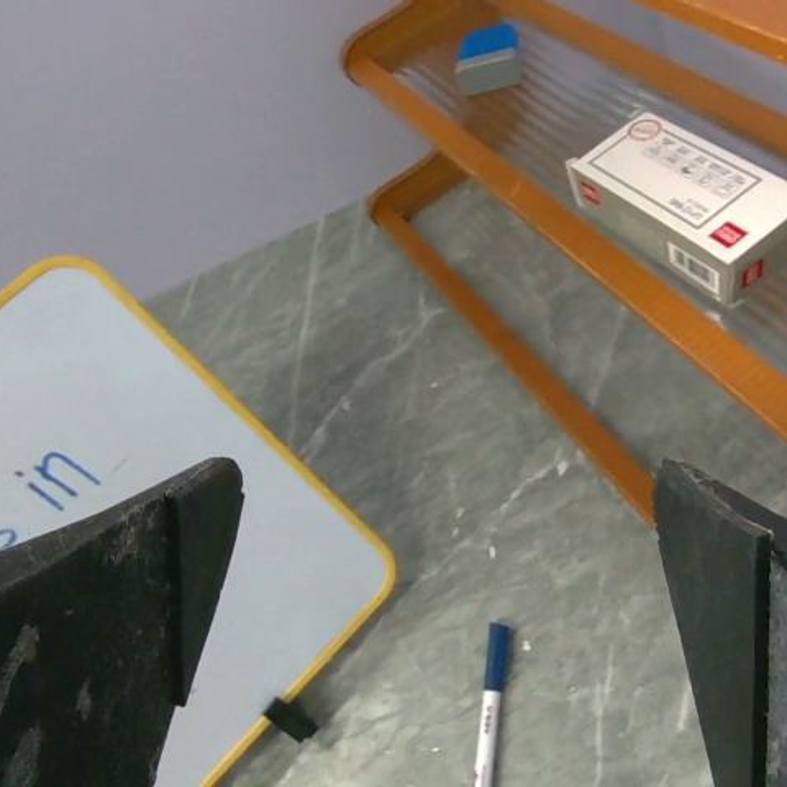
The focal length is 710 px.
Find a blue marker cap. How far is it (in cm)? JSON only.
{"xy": [497, 663], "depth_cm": 42.8}
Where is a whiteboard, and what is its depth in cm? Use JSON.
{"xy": [58, 409], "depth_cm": 38.7}
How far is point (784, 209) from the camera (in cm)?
31.7
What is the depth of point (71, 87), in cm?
58.9
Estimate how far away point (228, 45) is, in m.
0.596
